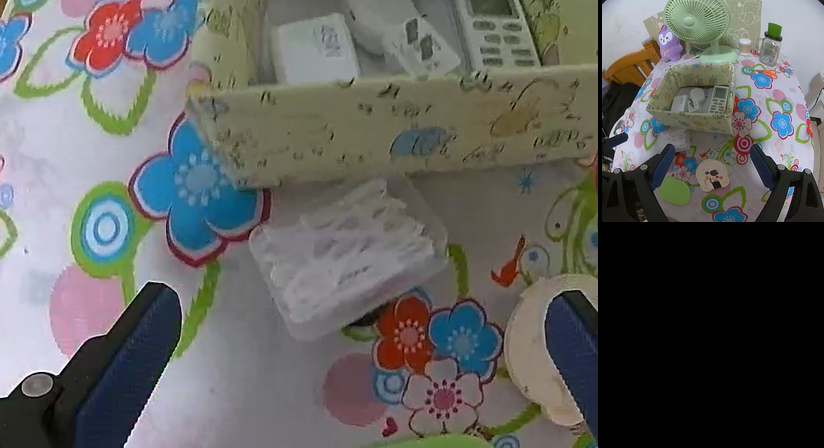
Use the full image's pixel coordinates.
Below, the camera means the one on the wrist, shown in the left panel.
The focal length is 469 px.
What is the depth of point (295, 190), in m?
0.256
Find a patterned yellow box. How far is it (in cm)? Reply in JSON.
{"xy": [416, 128], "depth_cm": 20.0}
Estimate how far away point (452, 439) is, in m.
0.199
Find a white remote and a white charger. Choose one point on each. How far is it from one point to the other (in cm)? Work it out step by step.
White remote: at (491, 18), depth ≈ 27.4 cm
White charger: at (313, 52), depth ≈ 25.1 cm
Gap across the image ≈ 11.1 cm
Depth gap = 27.4 − 25.1 = 2.3 cm
Distance = √(gap across the image² + depth gap²) = √(11.1² + 2.3²) = 11.3 cm
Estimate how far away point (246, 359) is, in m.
0.219
